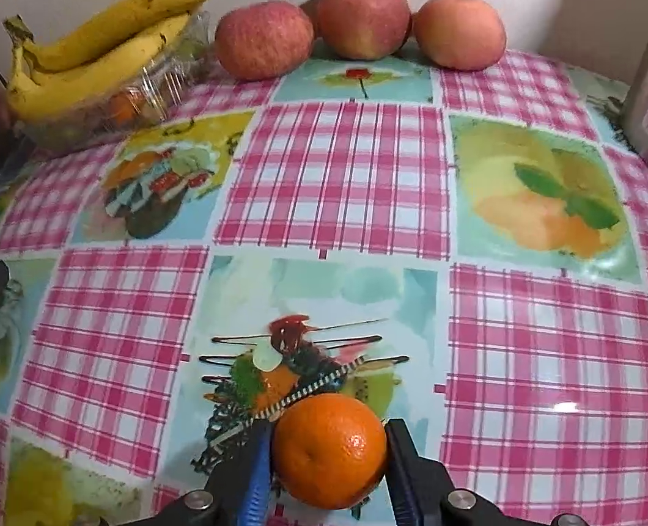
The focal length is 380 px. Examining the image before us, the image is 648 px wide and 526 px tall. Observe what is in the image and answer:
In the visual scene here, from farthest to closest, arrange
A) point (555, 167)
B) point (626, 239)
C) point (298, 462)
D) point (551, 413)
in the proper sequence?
point (555, 167) > point (626, 239) > point (551, 413) > point (298, 462)

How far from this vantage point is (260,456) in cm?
9.0

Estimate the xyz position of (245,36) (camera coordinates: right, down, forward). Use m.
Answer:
(-0.058, -0.175, 0.243)

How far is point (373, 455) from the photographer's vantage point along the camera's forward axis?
0.094 m

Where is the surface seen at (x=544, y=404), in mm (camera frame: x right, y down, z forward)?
(96, 57, 133)

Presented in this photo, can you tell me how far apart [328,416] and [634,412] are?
5.92 inches

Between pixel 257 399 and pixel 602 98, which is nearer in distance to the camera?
pixel 257 399

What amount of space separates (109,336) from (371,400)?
0.469 feet

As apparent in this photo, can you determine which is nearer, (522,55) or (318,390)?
(318,390)

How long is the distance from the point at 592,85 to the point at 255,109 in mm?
296

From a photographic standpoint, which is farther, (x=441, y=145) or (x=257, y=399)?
(x=441, y=145)

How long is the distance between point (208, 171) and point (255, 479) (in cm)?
19.2

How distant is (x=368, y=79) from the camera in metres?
0.262

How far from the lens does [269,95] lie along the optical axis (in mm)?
266

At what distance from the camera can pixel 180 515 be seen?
0.062 meters

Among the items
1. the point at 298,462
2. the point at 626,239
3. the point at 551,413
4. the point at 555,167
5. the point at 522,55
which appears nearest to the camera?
the point at 298,462

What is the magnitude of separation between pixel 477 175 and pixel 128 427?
8.99 inches

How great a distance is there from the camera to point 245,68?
10.42 inches

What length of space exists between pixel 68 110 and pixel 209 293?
22.2 centimetres

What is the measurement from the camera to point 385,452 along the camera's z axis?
98 mm

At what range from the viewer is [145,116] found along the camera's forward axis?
0.266 meters

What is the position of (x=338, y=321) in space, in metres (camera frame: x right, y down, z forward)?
(0.006, 0.026, 0.165)

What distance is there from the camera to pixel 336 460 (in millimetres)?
91
